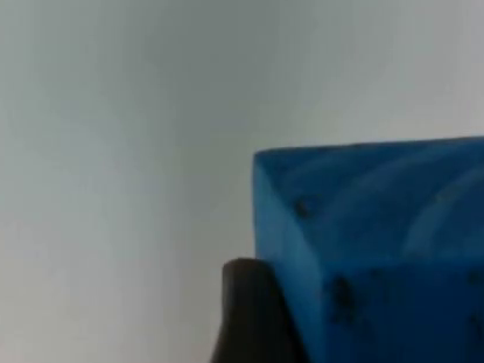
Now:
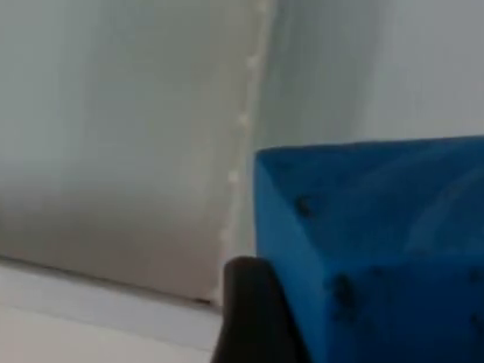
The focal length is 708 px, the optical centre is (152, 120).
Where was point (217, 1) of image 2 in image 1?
out of view
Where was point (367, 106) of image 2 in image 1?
out of view
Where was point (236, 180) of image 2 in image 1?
out of view
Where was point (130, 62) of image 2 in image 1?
out of view
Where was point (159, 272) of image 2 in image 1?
out of view
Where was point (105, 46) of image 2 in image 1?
out of view
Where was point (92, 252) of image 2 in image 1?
out of view
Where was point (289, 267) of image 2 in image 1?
on the gripper
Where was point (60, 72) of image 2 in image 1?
out of view
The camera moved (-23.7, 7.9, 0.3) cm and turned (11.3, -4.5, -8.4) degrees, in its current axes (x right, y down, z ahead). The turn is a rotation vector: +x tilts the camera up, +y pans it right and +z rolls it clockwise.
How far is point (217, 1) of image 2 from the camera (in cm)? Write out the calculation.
Same point in image 1: out of view, so can't triangulate
Estimated depth ≈ 32.1 cm
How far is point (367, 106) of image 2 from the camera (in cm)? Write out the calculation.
Same point in image 1: out of view, so can't triangulate
Estimated depth ≈ 30.7 cm
